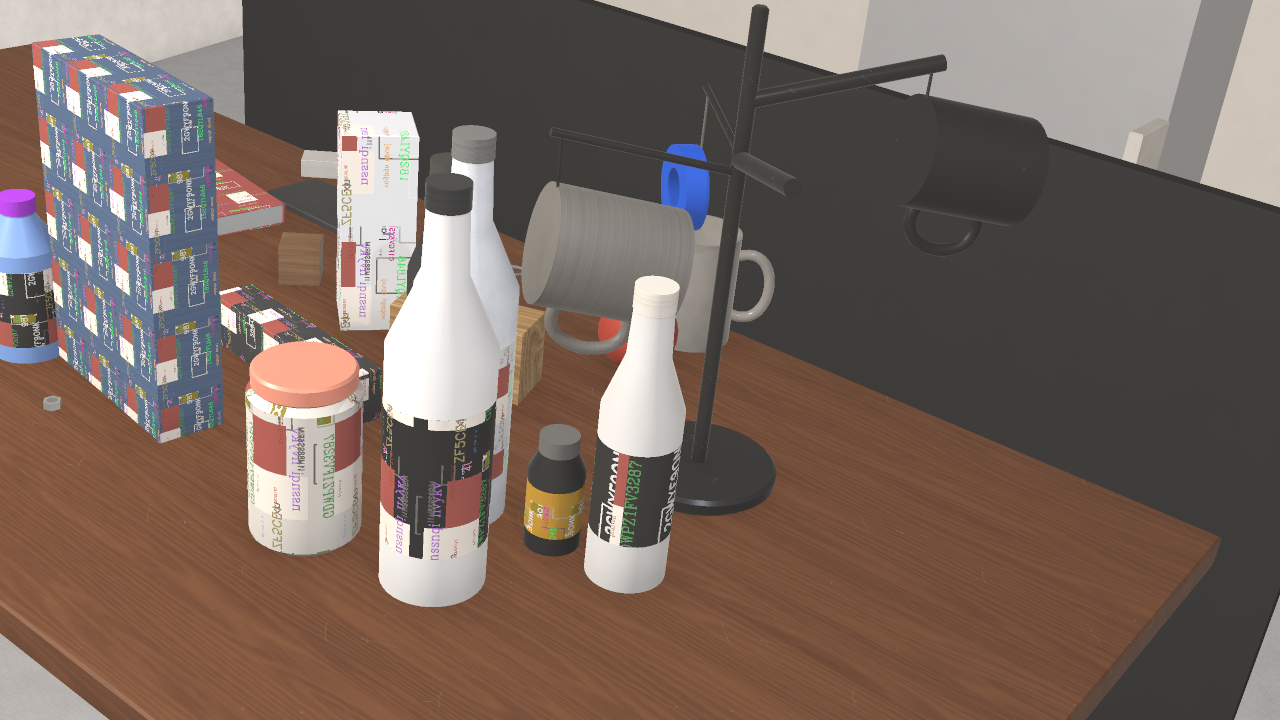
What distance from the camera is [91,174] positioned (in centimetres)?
115.2

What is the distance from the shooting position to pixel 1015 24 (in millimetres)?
3890

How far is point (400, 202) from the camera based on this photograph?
1345 mm

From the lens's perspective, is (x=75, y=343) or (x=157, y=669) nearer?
(x=157, y=669)

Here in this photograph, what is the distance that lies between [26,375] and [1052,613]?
856 millimetres

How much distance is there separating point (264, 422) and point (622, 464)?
247 mm

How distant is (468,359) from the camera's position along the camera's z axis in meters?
0.959

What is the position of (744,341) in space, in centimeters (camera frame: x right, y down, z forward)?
(10.2, -1.8, 145.7)

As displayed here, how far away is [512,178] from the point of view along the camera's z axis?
6.819 feet

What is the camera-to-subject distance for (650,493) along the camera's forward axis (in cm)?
103.8

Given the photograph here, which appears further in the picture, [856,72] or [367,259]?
[367,259]

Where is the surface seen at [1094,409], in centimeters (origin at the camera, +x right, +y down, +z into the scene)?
(49.8, 5.4, 163.9)

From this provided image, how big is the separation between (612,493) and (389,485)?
0.154 m

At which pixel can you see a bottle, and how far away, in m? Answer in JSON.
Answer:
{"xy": [438, 416], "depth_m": 0.969}

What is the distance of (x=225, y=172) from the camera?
1.649 meters

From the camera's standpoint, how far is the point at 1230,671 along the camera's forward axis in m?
1.636

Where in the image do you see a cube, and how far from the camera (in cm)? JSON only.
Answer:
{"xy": [300, 259], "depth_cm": 145.4}

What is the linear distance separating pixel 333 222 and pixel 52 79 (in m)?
0.458

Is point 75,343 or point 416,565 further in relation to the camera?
point 75,343
